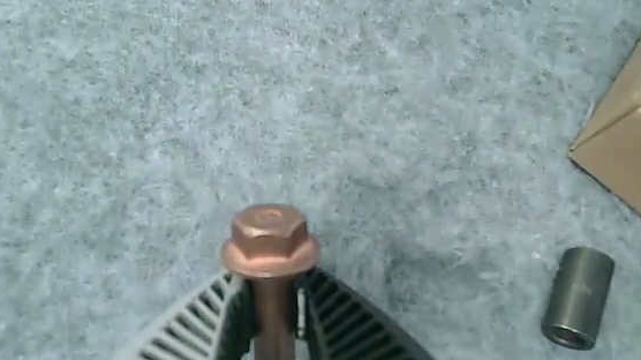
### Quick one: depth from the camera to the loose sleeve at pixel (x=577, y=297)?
189 millimeters

